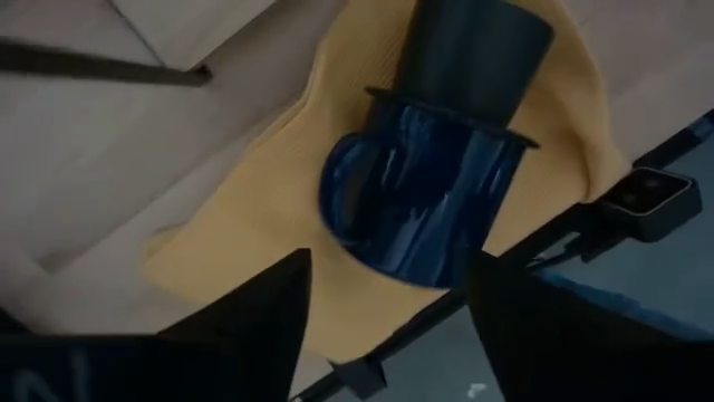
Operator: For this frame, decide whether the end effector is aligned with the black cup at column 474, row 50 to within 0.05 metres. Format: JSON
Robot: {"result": false}
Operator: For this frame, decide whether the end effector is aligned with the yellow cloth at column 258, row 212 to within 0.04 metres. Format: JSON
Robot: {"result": false}
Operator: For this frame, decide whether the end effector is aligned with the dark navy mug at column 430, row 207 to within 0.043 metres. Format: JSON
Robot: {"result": true}
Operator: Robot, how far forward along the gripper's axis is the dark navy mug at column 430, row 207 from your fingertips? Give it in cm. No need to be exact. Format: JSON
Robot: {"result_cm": 8}
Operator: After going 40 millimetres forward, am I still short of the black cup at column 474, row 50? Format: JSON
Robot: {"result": true}
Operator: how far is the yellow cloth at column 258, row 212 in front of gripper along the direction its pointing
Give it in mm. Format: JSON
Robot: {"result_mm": 134}
